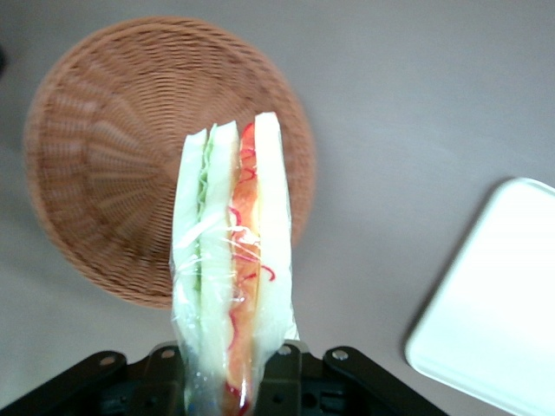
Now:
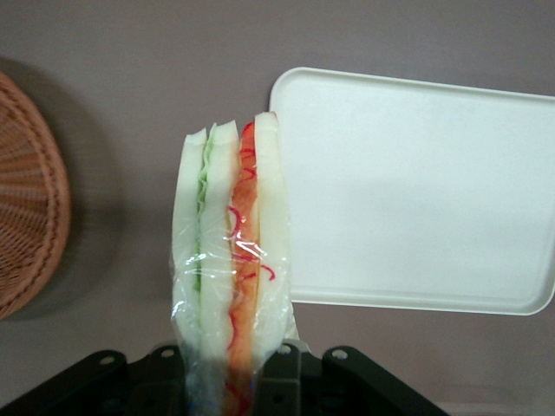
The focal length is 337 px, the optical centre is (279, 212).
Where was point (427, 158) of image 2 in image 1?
out of view
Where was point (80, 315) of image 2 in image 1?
hidden
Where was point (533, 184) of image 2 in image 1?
out of view
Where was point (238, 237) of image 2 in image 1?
moved
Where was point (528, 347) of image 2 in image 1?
out of view
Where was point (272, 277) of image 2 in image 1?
moved
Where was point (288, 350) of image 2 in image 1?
on the gripper
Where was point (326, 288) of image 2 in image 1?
[463, 374]
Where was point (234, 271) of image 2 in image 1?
moved
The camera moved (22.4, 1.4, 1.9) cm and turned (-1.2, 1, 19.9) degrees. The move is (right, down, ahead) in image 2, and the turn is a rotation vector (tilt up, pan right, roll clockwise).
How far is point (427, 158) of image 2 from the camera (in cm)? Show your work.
Match in image 1: out of view, so can't triangulate
Depth by eye ≈ 38.9 cm
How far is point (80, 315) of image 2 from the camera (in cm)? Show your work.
Match in image 1: hidden, so can't triangulate
Depth by eye ≈ 40.6 cm
